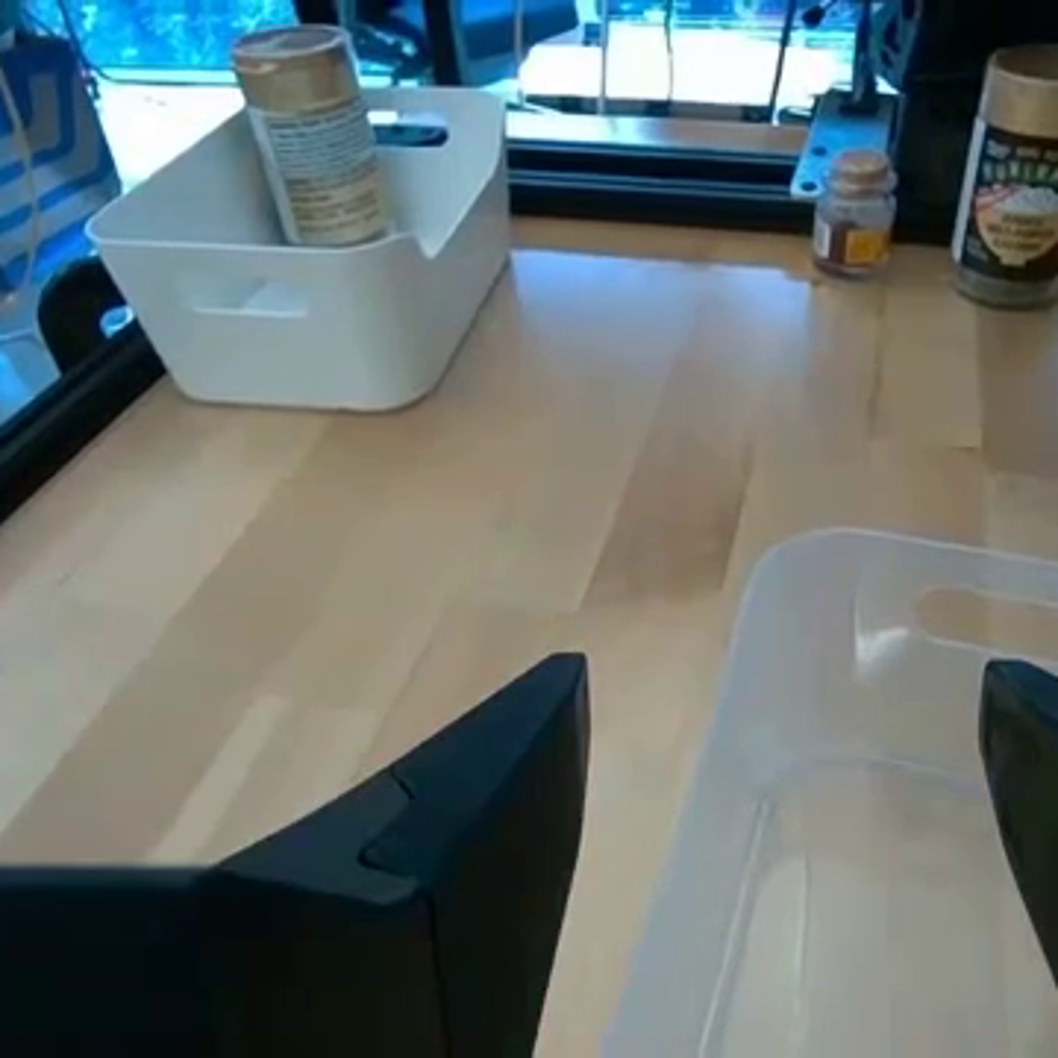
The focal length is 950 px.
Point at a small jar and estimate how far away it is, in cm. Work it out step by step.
Position in the image: (853, 221)
Edge pixels: (849, 277), (860, 151)
Span in pixels = √((860 - 849)² + (277 - 151)²) = 126 px
True span ≈ 6.3 cm
Distance from the camera = focal length × true span / span in pixels = 950 × 6.3 / 126 = 47.5 cm
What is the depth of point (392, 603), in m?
0.341
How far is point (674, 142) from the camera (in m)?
0.634
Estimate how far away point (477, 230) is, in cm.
46.7
